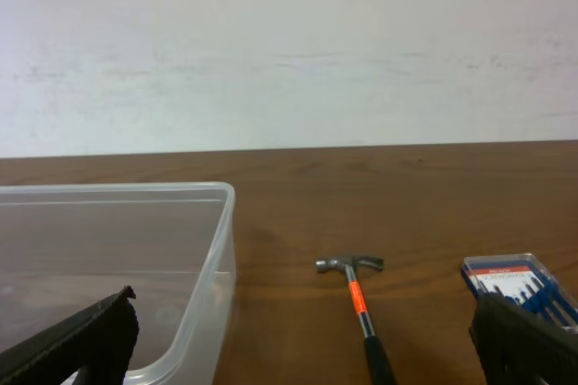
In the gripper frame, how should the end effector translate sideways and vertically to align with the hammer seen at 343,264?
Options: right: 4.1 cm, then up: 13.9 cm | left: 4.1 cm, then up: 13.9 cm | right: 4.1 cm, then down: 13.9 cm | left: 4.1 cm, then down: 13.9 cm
right: 4.1 cm, then down: 13.9 cm
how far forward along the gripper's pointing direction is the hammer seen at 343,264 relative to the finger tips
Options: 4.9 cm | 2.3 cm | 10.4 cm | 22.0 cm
22.0 cm
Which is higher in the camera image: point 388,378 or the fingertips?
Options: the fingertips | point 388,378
the fingertips
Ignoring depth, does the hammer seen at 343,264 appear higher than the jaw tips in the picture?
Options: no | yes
yes
